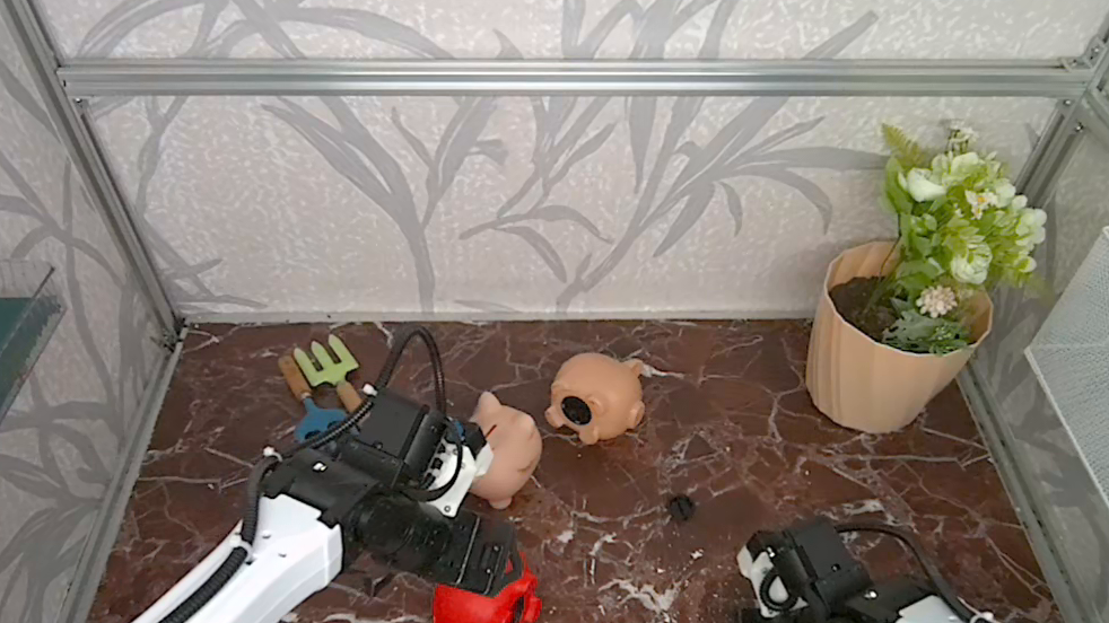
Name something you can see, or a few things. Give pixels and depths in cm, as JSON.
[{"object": "green toy garden rake", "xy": [340, 366], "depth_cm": 115.8}, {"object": "peach flower pot", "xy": [854, 375], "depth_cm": 99.5}, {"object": "artificial green white plant", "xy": [967, 230], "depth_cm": 88.8}, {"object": "blue toy garden fork", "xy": [326, 426], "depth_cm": 108.9}, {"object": "aluminium frame crossbar", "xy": [995, 77], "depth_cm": 95.2}]
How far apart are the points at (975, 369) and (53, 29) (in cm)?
127.9
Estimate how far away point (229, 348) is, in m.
1.203
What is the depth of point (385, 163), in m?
1.071
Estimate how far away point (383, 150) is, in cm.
106.0
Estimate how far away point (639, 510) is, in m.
1.028
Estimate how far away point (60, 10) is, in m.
0.912
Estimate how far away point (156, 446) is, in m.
1.091
